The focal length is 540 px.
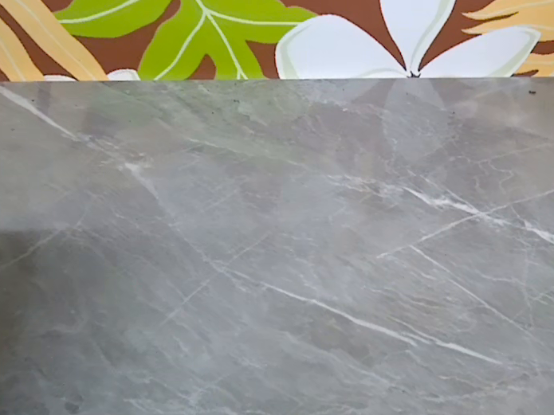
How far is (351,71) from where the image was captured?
0.487 meters

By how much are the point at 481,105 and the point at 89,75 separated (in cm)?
31.8

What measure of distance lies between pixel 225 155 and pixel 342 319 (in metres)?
0.161

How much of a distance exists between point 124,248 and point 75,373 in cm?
7.6

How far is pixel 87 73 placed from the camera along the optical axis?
516mm

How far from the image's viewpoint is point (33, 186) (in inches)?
15.01

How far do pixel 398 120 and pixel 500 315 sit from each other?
0.191 meters

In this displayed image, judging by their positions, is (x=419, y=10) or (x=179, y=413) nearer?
(x=179, y=413)

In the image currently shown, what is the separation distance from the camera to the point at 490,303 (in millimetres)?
254

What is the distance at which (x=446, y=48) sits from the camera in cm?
46.6

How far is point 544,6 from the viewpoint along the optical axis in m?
0.434

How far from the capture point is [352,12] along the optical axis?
0.460 metres

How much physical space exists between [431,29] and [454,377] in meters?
0.322

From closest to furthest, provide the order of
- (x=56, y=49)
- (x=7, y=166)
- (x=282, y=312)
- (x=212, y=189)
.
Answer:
(x=282, y=312) < (x=212, y=189) < (x=7, y=166) < (x=56, y=49)

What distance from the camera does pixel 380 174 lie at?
0.353 meters

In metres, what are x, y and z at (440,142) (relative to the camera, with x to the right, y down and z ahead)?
(0.117, -0.045, 0.376)

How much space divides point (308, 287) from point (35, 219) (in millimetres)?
160

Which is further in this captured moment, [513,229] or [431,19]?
[431,19]

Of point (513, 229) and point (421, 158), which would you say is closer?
point (513, 229)

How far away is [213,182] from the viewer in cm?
36.4

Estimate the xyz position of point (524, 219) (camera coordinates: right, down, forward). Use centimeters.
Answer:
(14.8, 0.5, 29.9)

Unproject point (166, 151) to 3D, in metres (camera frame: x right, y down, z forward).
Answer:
(-0.064, -0.033, 0.398)

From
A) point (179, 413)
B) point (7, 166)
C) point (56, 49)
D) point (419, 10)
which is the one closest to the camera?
point (179, 413)
